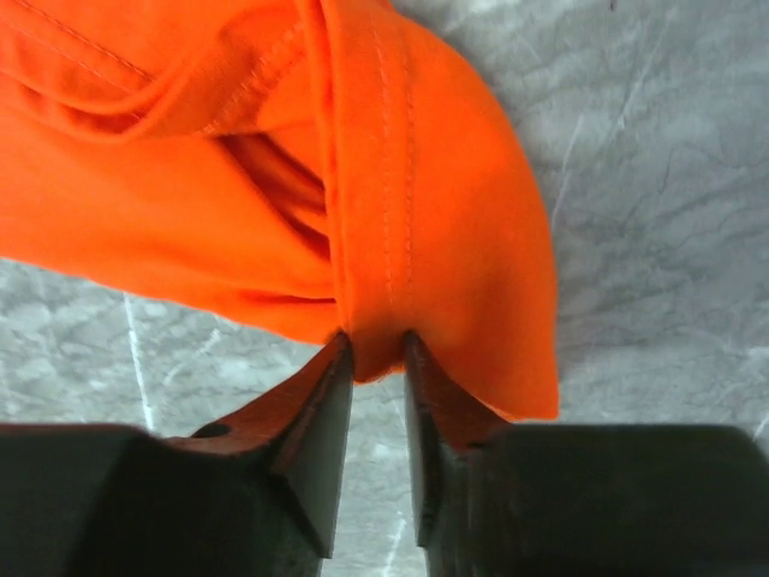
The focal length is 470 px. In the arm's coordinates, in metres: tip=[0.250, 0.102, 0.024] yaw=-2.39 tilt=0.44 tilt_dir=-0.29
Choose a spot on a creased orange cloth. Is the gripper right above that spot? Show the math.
Creased orange cloth: at (297, 168)
Going straight down, the gripper lands at: (376, 344)
Error right in the image: about -0.026 m
Error up in the image: about 0.051 m
Image right, in the arm's axes = (cos(yaw), sin(yaw)) = (cos(-2.39), sin(-2.39)) = (-0.731, -0.683)
Image up, in the arm's axes = (-sin(yaw), cos(yaw)) = (0.683, -0.731)
Move = error right * image right + error up * image up = -0.026 * (-0.731, -0.683) + 0.051 * (0.683, -0.731) = (0.054, -0.020) m
Goal = tip + move = (0.250, 0.102) + (0.054, -0.020) = (0.304, 0.082) m
Distance to move = sqrt(0.054^2 + (-0.020)^2) = 0.058 m
Lined up (within 0.02 m)? 0.058 >= 0.02, so no
